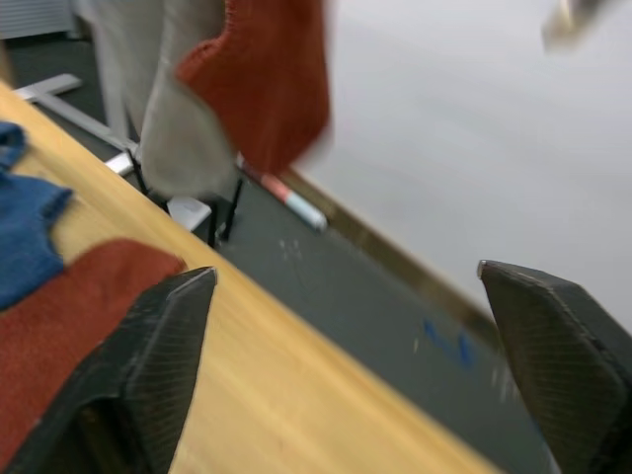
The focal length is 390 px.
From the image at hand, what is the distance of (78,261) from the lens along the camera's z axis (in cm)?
22.4

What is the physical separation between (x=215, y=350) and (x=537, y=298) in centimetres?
18.0

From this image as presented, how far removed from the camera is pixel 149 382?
6.4 centimetres

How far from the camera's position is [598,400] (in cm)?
6.3

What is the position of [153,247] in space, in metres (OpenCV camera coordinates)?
(-0.103, 0.008, 0.244)

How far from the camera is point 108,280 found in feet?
0.72

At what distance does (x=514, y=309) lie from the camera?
0.09 meters

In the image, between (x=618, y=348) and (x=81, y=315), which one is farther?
(x=81, y=315)

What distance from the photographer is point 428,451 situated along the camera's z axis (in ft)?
0.71

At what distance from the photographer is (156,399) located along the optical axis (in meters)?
0.07

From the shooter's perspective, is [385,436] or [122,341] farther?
[385,436]

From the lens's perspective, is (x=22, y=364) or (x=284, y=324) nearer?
(x=22, y=364)

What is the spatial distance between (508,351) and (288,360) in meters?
0.15

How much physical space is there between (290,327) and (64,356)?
0.394 feet

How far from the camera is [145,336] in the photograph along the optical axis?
2.58 inches

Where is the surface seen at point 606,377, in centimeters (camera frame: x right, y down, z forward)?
(4.6, 2.3, 6.0)

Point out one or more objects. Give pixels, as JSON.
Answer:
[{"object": "rust red sock", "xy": [267, 69]}]

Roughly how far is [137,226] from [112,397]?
221 mm
